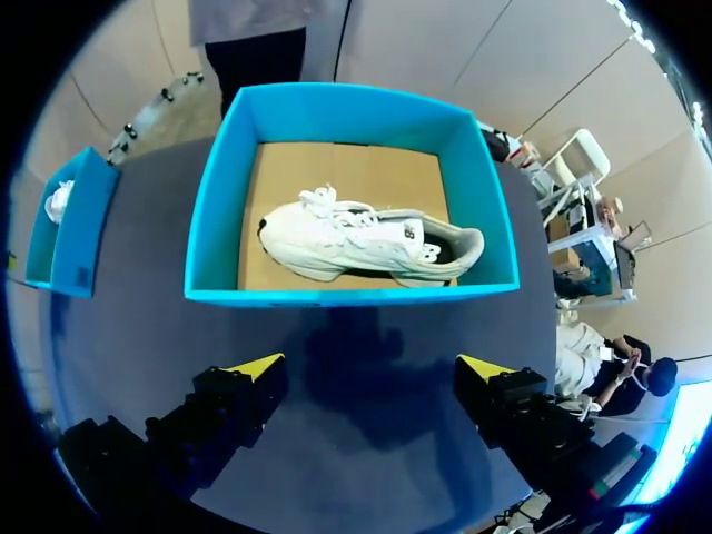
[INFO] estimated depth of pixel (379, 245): 25 cm
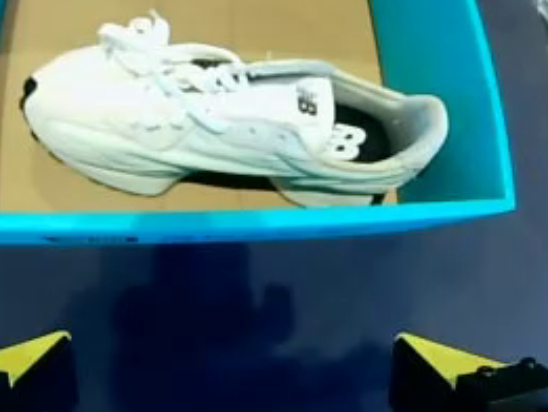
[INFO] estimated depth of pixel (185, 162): 27 cm
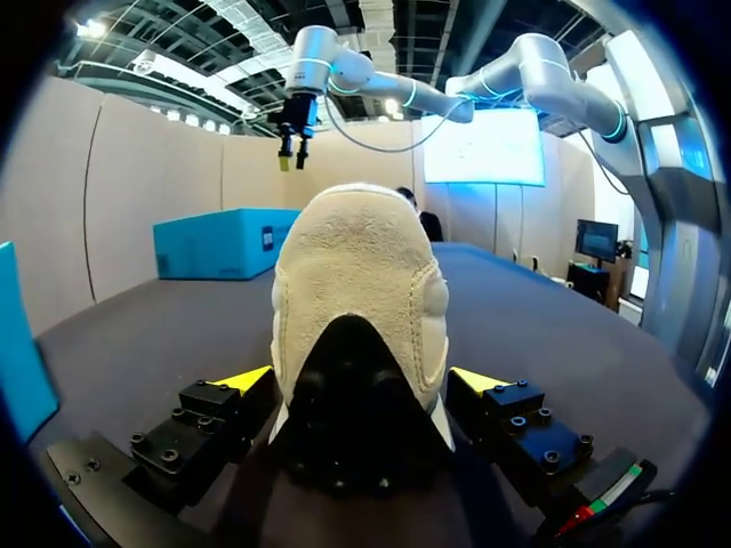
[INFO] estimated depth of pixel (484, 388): 8 cm
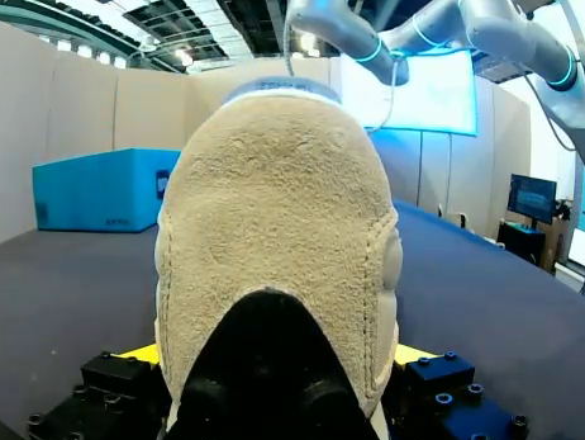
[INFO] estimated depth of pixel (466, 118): 145 cm
